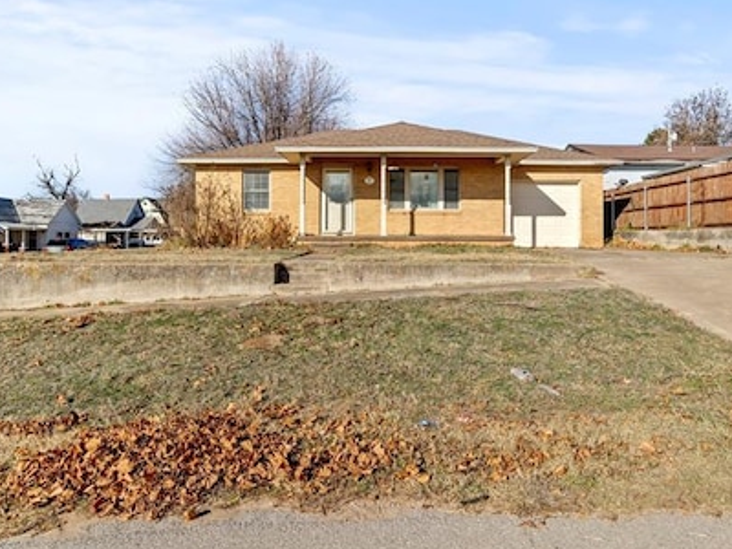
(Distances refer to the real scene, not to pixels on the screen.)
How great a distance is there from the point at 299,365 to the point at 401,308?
2.60 meters

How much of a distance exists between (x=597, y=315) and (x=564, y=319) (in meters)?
0.53

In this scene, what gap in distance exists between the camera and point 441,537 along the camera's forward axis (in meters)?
3.83

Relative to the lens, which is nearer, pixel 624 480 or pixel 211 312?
pixel 624 480

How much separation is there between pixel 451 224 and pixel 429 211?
734mm

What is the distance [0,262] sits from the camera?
487 inches

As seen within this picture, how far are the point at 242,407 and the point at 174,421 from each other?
1.91 feet

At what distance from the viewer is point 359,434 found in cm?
528

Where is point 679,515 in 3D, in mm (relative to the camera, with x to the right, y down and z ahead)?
(1798, 1373, 4050)

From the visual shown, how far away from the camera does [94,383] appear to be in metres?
6.78

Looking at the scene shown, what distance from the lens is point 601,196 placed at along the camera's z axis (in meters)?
21.2

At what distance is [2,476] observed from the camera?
4728 mm

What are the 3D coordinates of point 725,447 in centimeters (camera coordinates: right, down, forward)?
(251, 120, 490)

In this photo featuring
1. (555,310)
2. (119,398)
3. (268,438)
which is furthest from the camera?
(555,310)

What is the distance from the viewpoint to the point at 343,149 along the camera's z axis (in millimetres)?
18634

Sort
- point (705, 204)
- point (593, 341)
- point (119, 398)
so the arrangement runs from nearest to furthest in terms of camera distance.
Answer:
point (119, 398) < point (593, 341) < point (705, 204)

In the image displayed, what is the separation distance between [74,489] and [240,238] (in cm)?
1388

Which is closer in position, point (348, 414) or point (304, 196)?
point (348, 414)

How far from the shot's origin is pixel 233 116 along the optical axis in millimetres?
38878

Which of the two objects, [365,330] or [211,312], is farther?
[211,312]

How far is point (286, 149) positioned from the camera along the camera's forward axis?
1875 cm

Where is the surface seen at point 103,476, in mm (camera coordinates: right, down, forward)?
(-1655, 1268, 4577)

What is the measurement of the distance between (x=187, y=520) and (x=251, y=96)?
1444 inches
